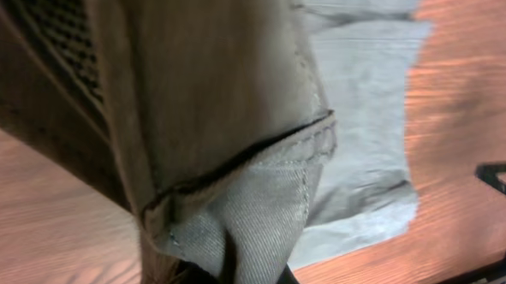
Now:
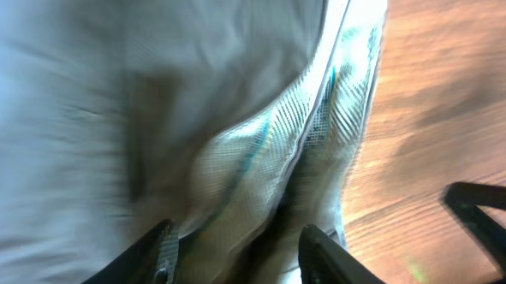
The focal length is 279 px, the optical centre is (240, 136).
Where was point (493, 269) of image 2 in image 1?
[495, 247]
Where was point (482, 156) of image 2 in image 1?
[489, 149]
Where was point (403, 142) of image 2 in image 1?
[446, 134]
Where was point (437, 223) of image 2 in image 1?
[461, 200]
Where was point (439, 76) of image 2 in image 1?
[468, 92]
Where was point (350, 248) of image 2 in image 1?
[407, 214]
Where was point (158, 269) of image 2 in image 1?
on the gripper
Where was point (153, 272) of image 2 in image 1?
on the gripper
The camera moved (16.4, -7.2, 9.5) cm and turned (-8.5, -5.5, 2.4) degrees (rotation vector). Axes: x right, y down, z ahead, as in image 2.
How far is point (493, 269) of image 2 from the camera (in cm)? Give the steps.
In image 1: (495, 247)
Lens distortion: small
With the camera's turn undone = (495, 247) rotated by (8.5, 5.5, -2.4) degrees = (539, 198)
Parallax in y = 198 - 269 = -71 px
Pixels from centre = 198 - 136 = 62 px
Depth = (focal length * move down - pixels from centre * move ahead) / parallax = (279 * (-7.2) - 62 * 9.5) / (-71) = (-2008.8 - 589) / (-71) = -2597.8 / (-71) = 36.6 cm
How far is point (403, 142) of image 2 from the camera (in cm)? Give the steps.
In image 1: (446, 134)
Lens distortion: small
With the camera's turn undone = (446, 134) rotated by (8.5, 5.5, -2.4) degrees = (493, 80)
Parallax in x = 493 - 403 = 90 px
Pixels from centre = 493 - 240 = 253 px
Depth = (focal length * move right - pixels from centre * move ahead) / parallax = (279 * 16.4 - 253 * 9.5) / 90 = (4575.6 - 2403.5) / 90 = 2172.1 / 90 = 24.1 cm
